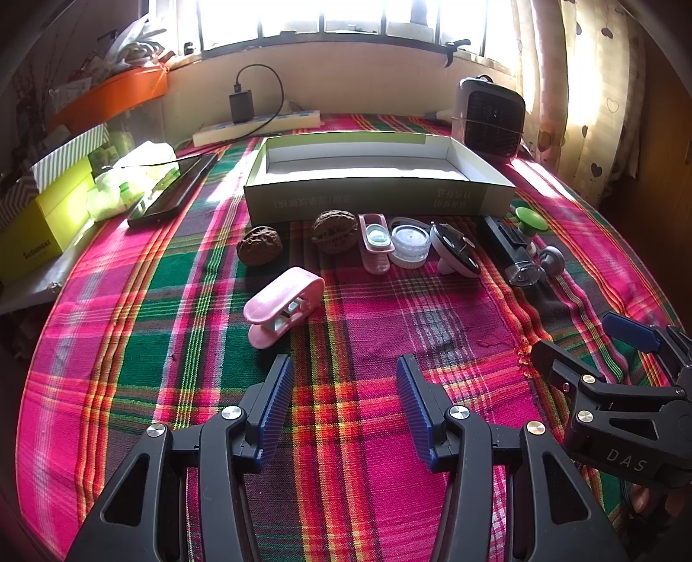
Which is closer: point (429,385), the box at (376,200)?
Should be point (429,385).
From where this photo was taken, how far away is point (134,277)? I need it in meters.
I'd estimate 0.167 meters.
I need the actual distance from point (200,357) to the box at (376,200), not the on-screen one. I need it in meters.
Looks like 0.167 meters.
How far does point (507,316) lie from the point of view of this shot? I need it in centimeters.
Estimated at 14.6 centimeters.
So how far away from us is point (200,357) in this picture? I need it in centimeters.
Depth: 12.7 centimeters.
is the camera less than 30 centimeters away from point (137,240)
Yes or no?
yes
